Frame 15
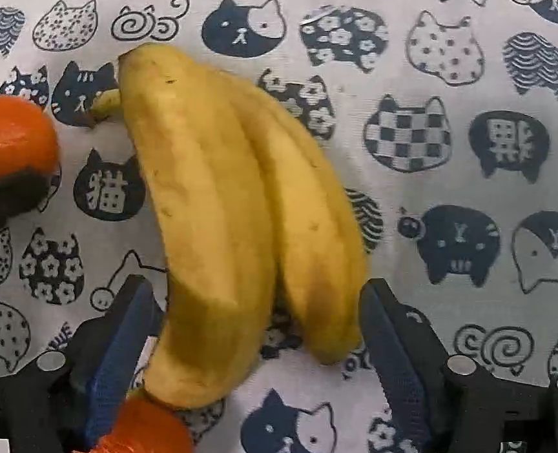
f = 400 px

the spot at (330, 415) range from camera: 15 cm
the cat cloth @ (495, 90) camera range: 16 cm
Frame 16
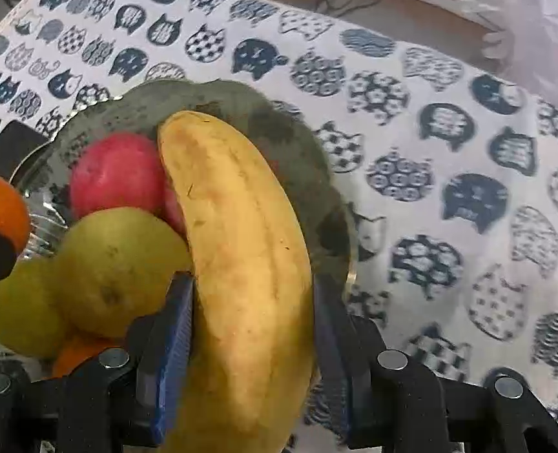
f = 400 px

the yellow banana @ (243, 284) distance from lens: 10 cm
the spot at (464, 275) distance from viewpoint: 20 cm
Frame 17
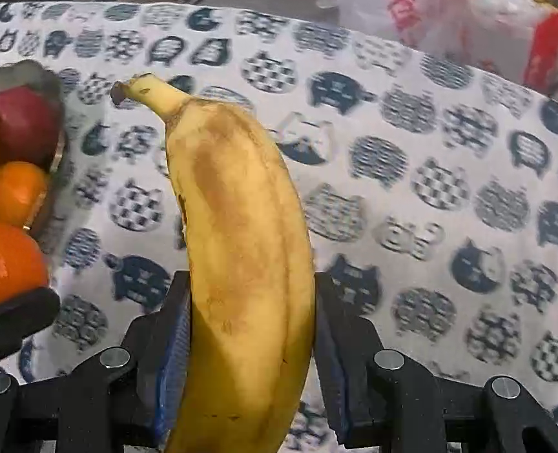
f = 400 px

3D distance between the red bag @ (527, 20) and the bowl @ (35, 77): 61 cm
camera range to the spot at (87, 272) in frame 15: 17 cm
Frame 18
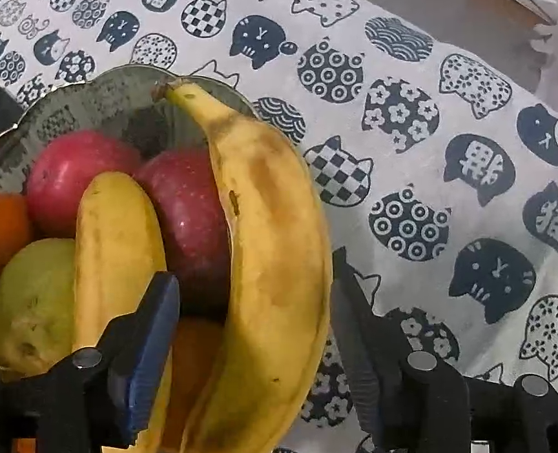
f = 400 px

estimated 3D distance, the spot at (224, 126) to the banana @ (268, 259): 5 cm
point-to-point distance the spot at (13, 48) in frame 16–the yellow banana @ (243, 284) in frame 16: 45 cm
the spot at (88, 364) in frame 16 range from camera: 7 cm
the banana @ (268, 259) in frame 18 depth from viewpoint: 13 cm
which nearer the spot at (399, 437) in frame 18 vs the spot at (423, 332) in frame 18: the spot at (399, 437) in frame 18
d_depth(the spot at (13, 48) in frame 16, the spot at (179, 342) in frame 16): 27 cm
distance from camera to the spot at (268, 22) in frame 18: 22 cm
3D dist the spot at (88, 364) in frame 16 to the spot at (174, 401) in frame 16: 2 cm
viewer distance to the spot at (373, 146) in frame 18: 20 cm
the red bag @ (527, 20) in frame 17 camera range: 43 cm
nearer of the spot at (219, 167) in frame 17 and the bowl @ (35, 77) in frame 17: the spot at (219, 167) in frame 17
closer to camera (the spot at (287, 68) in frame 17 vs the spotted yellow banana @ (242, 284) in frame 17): the spotted yellow banana @ (242, 284) in frame 17
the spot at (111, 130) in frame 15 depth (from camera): 18 cm
